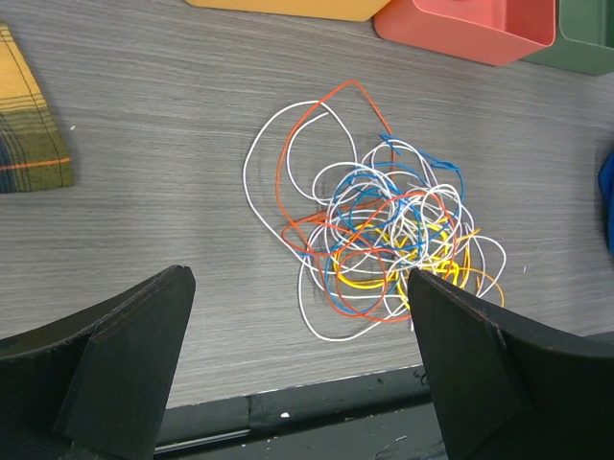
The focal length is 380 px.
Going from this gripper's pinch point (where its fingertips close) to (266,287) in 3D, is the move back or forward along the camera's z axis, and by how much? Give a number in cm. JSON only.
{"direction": "forward", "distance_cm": 17.7}

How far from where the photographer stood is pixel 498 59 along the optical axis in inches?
15.97

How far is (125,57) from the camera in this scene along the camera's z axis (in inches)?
10.97

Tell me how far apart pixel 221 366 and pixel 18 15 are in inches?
11.52

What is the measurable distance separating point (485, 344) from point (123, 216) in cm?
26.7

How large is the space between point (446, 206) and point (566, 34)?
0.979 ft

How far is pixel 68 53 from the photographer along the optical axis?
10.42 inches

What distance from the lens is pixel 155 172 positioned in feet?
0.949

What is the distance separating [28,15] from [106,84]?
0.202 ft

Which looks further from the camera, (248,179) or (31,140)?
(248,179)

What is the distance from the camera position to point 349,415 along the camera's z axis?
37.1 centimetres

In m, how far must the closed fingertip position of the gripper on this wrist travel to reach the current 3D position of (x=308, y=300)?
0.198

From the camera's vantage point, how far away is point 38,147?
241mm

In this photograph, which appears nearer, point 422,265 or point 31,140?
point 31,140

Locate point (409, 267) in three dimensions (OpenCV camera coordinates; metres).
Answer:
(0.101, 0.036, 0.376)

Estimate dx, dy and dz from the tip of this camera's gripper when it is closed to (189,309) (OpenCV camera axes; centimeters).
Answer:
(-4.3, 1.2, -0.2)

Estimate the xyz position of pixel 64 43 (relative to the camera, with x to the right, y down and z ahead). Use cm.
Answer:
(-17.2, -13.4, 26.3)

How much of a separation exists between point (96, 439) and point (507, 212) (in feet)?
1.510

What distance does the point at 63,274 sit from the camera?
0.875 ft

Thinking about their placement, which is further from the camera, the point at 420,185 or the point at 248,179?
the point at 420,185

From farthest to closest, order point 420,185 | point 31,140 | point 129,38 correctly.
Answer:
point 420,185, point 129,38, point 31,140

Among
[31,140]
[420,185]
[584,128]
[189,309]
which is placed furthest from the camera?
[584,128]

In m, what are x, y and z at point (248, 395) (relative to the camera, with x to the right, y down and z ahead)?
(-0.051, 0.141, 0.323)

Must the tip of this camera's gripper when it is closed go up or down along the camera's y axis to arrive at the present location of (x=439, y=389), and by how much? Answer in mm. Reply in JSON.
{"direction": "down", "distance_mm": 31}

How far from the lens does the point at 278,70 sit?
0.326 metres

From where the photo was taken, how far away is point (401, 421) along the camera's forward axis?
0.387m

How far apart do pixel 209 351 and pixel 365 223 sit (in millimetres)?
173
